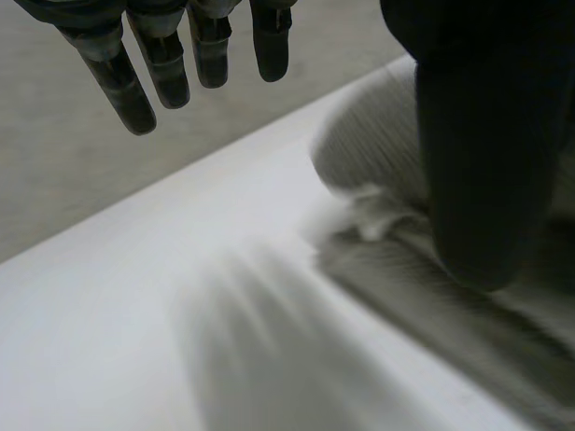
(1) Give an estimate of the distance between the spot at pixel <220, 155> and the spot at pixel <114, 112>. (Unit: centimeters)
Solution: 18.7 cm
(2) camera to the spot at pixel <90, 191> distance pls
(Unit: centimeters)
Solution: 61.7 cm
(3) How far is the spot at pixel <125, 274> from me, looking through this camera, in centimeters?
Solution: 39.1 cm
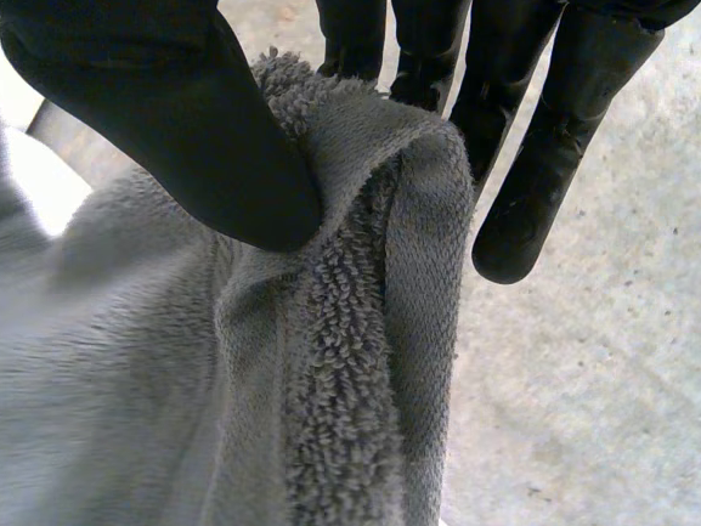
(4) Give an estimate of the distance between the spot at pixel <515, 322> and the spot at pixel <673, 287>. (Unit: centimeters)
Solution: 17.6 cm
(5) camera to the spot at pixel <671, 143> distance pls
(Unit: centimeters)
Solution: 53.5 cm
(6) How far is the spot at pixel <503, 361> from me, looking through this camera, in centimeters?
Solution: 58.4 cm
